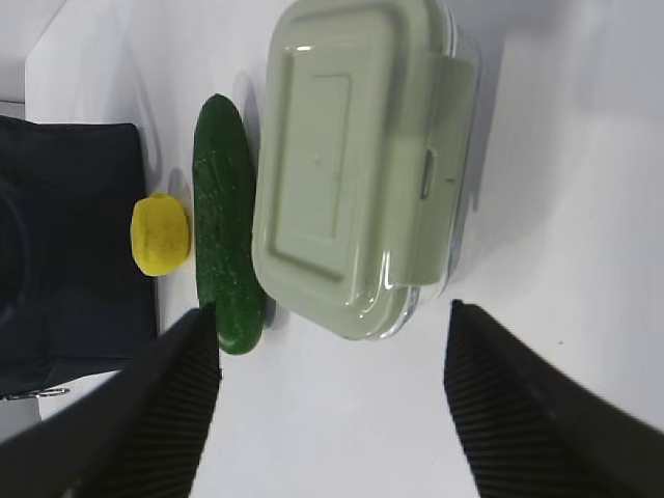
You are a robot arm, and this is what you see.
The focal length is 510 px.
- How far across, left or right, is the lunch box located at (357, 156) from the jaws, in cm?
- 1.3 centimetres to the right.
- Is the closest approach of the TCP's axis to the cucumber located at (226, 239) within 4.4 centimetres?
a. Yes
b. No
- b. No
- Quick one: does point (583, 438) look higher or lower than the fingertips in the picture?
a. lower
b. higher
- a. lower
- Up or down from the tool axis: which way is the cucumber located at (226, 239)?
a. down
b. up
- a. down
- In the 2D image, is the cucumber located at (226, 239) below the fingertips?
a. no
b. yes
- a. no
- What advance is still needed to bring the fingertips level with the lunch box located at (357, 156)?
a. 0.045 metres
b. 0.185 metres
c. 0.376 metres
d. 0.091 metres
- d. 0.091 metres
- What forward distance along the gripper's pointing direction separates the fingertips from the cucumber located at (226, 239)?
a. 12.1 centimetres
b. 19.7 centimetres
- b. 19.7 centimetres
